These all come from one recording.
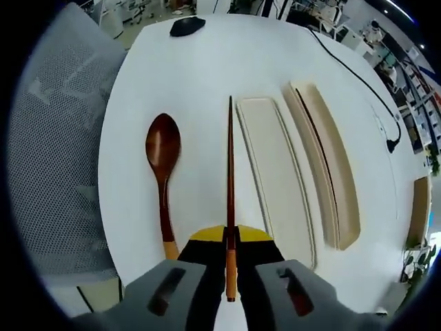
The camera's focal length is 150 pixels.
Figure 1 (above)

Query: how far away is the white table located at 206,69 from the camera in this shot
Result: approximately 7.6 inches
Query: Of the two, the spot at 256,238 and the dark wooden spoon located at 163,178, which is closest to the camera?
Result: the spot at 256,238
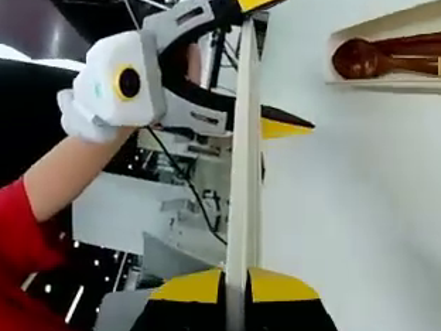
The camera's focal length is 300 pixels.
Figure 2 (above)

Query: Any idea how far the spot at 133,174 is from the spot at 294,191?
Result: approximately 202.7 inches
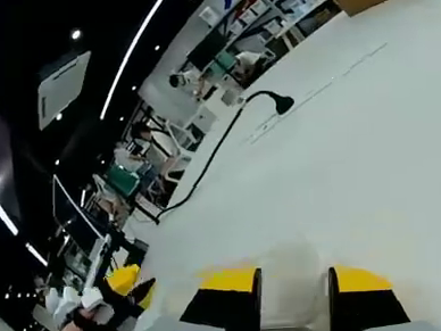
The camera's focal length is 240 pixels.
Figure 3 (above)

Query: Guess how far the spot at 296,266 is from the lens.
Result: approximately 6.5 inches
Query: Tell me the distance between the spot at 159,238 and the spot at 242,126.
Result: approximately 14.7 inches
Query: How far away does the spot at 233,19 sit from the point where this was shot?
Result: approximately 205.4 inches
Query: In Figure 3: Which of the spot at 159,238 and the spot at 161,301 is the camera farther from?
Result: the spot at 159,238
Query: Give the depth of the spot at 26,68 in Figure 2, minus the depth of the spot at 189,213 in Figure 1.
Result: 116.1 inches
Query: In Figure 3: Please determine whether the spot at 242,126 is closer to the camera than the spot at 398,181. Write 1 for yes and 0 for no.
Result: 0
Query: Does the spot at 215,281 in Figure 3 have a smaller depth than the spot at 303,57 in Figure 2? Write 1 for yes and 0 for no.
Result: 1
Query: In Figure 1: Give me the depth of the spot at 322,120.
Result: approximately 6.6 inches
